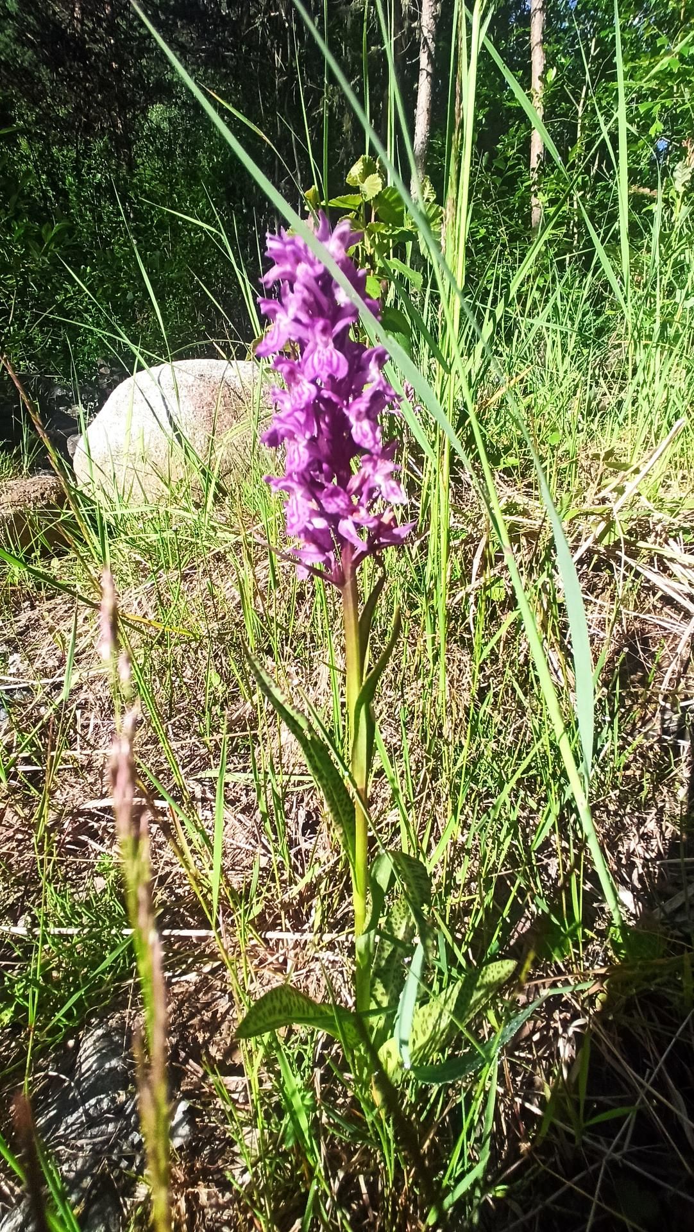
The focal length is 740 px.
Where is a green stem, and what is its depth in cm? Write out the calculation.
Location: (357, 771)
Edges: (346, 550), (364, 1012)
Apparent span = sqrt((364 - 346)^2 + (1012 - 550)^2) = 462 px
Physical span ≈ 13.8 cm
Distance from the camera = focal length * physical span / apparent span = 740 * 13.8 / 462 = 22.1 cm
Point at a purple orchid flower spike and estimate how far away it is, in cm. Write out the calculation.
Location: (328, 409)
Edges: (320, 217), (346, 579)
Apparent span = sqrt((346 - 320)^2 + (579 - 217)^2) = 363 px
Physical span ≈ 11.4 cm
Distance from the camera = focal length * physical span / apparent span = 740 * 11.4 / 363 = 23.2 cm
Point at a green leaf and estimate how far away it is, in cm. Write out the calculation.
Location: (313, 758)
Edges: (244, 647), (352, 866)
Apparent span = sqrt((352 - 244)^2 + (866 - 647)^2) = 244 px
Physical span ≈ 7.0 cm
Distance from the camera = focal length * physical span / apparent span = 740 * 7.0 / 244 = 21.2 cm
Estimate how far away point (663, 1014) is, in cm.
25.7
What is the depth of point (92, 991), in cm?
27.1
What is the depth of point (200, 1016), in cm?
26.7
